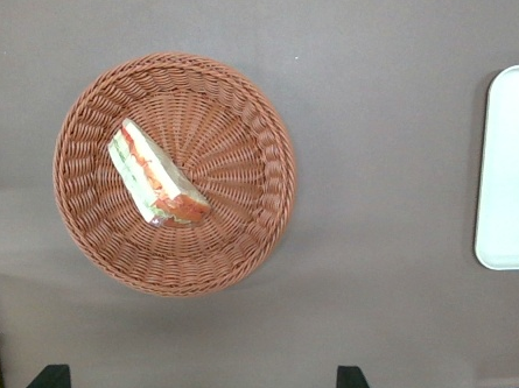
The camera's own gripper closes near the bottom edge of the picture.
The hand-frame displacement from the fingertips to the sandwich at x=166, y=199 is 6.5 centimeters left, 3.0 centimeters up and 32.2 centimeters forward.
On the wrist cam picture, the reddish-brown wicker basket at x=216, y=124 is away from where the fingers aim, vertically, by 11.4 centimeters up.
Depth-wise, along the approach, the reddish-brown wicker basket at x=216, y=124 lies in front of the fingers by 43.0 centimeters.
